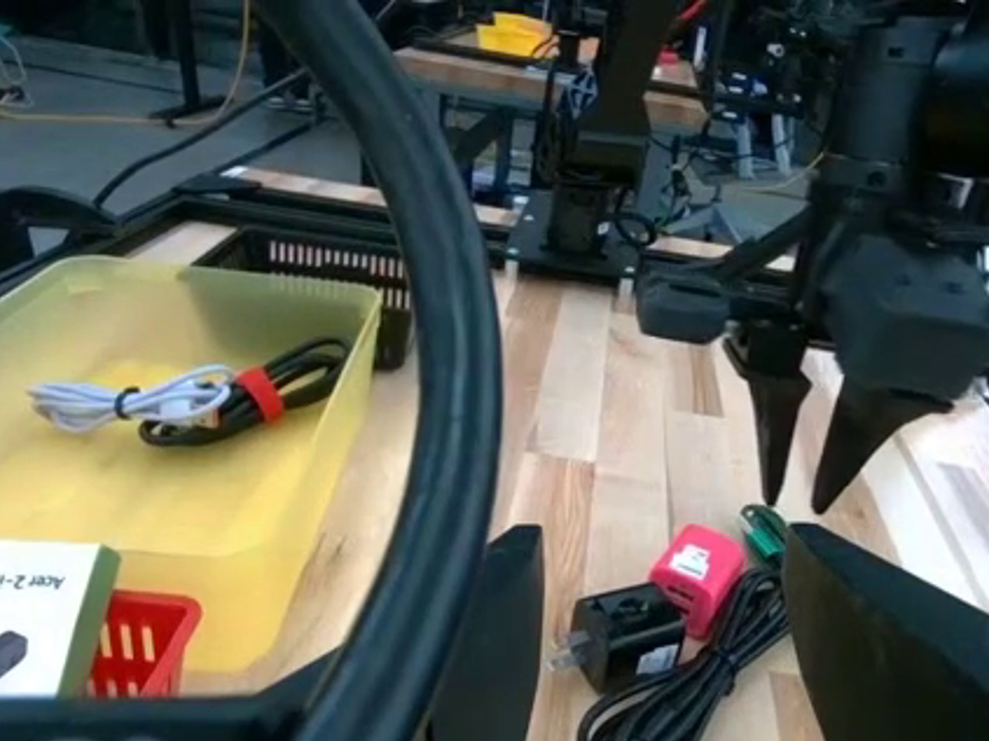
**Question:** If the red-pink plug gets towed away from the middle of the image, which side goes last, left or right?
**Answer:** left

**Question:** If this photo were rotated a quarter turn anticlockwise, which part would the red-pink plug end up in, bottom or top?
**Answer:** top

